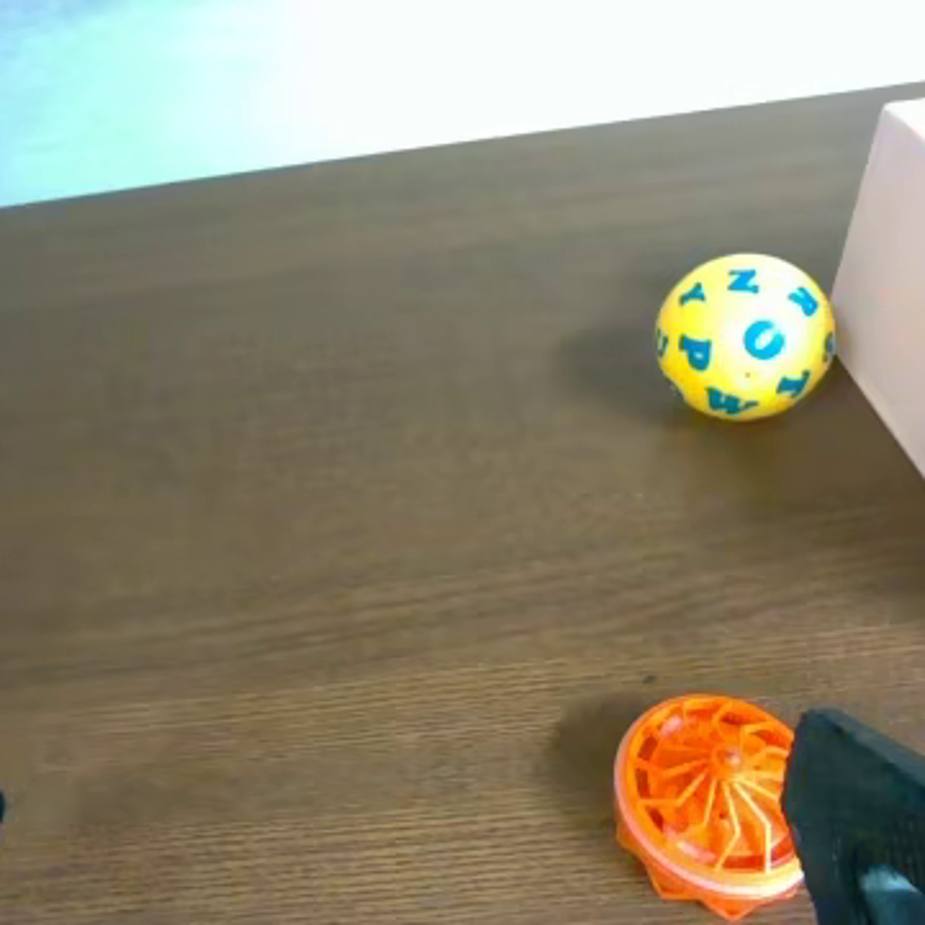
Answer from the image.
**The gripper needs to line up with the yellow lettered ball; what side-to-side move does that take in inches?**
right: 5.0 inches

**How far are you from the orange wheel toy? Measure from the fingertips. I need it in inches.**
6.1 inches

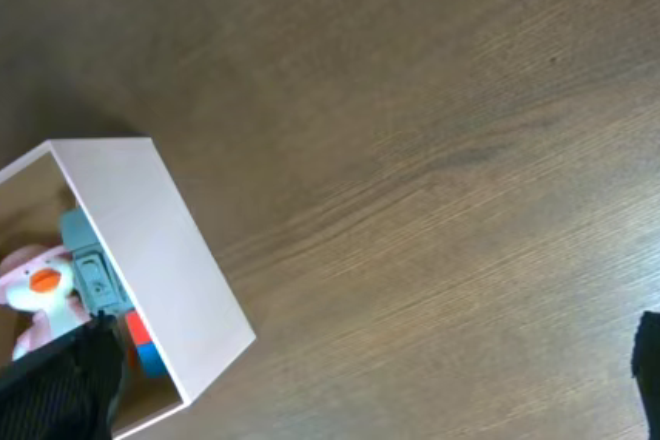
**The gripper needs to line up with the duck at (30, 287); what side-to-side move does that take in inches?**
left: 10.3 inches

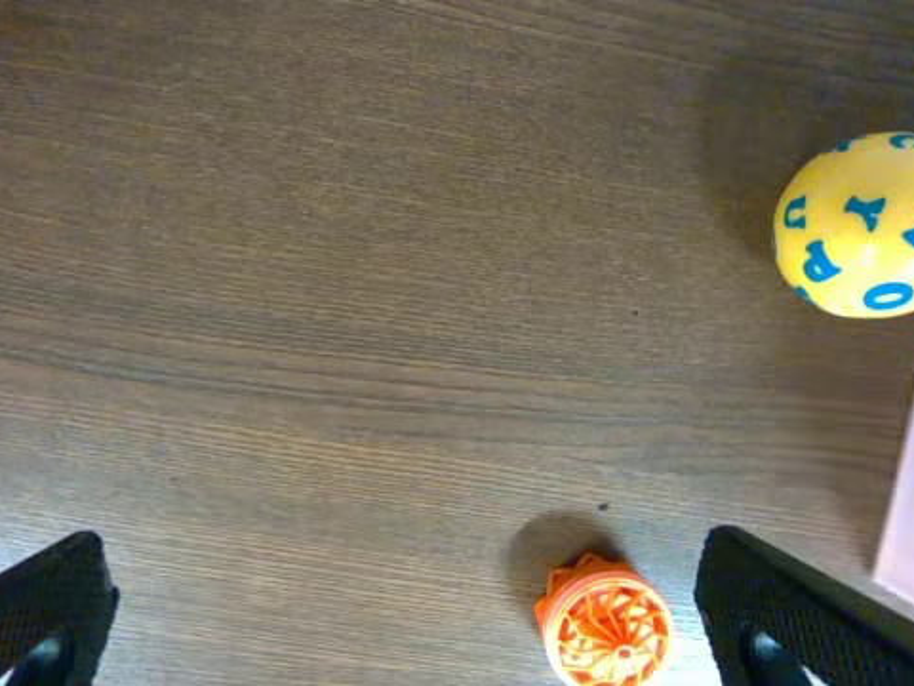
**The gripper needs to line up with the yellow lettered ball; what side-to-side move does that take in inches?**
right: 6.1 inches

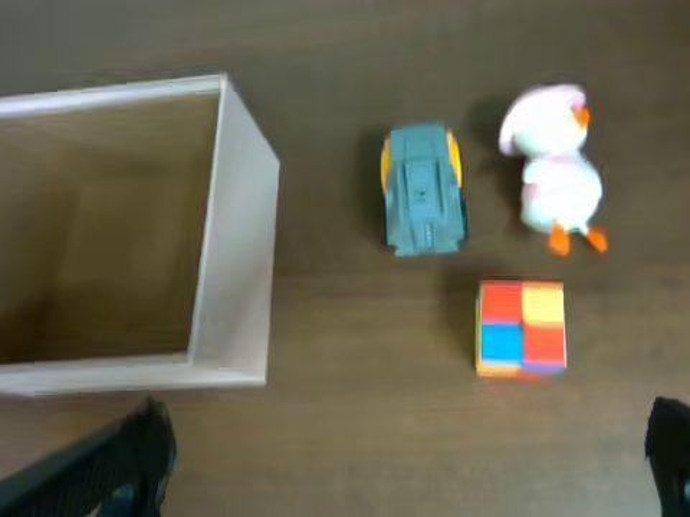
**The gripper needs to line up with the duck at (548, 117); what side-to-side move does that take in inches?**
right: 4.0 inches

